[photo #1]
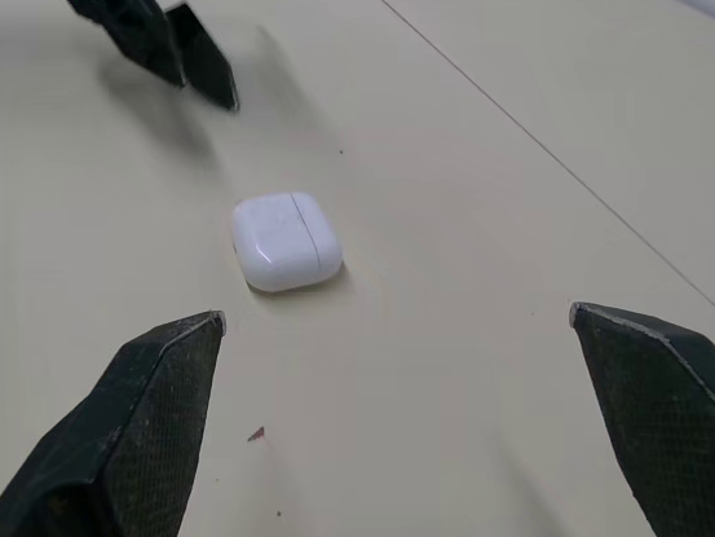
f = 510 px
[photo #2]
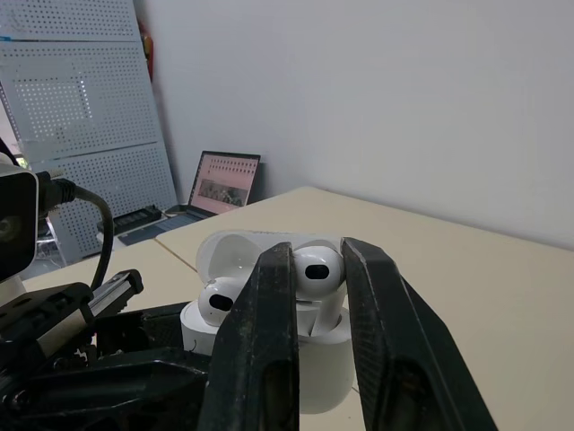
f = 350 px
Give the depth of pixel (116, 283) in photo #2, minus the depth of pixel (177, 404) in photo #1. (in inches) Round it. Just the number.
3
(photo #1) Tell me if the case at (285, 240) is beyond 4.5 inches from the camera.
yep
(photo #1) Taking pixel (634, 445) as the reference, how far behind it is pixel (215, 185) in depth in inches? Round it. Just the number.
8
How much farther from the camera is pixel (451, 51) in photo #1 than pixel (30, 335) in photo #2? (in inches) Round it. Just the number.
13
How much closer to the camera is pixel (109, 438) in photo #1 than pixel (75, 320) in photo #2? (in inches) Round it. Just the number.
3
